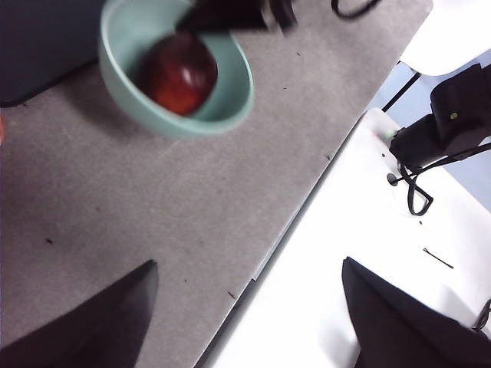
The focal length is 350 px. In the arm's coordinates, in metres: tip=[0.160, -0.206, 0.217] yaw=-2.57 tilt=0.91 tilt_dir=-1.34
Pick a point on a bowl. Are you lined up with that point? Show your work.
Bowl: pixel (230, 115)
Spot straight below the gripper: (155, 325)
Error right in the image ~ 0.030 m
Error up in the image ~ 0.163 m
Image right, in the arm's axes = (cos(yaw), sin(yaw)) = (cos(-2.57), sin(-2.57)) = (-0.841, -0.541)
Image up, in the arm's axes = (-sin(yaw), cos(yaw)) = (0.541, -0.841)
Move = error right * image right + error up * image up = 0.030 * (-0.841, -0.541) + 0.163 * (0.541, -0.841) = (0.063, -0.153) m
Target = tip + move = (0.160, -0.206) + (0.063, -0.153) = (0.223, -0.359) m
Length of the move = sqrt(0.063**2 + (-0.153)**2) = 0.165 m
Lined up (within 0.02 m)? 0.165 >= 0.02, so no
